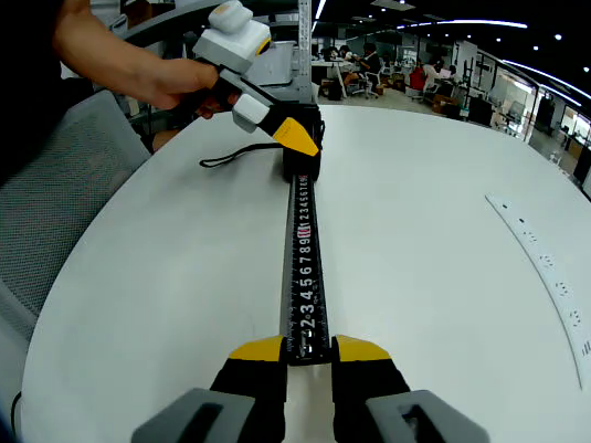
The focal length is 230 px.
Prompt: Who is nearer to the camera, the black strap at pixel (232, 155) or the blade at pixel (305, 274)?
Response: The blade.

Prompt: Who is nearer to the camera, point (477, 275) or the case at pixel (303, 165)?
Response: Point (477, 275).

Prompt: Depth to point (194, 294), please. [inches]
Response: About 6.6 in.

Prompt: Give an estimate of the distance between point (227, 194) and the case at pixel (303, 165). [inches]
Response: About 3.8 in.

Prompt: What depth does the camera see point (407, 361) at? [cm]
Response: About 12.0 cm.

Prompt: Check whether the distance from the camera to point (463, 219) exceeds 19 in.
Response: Nope.

